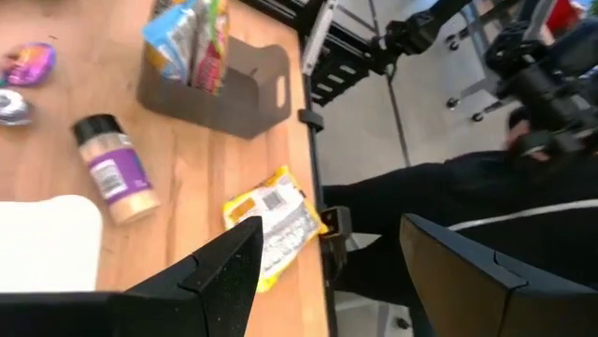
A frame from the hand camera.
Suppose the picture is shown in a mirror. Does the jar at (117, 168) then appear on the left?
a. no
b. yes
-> a. no
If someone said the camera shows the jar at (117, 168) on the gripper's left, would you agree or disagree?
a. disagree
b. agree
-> b. agree
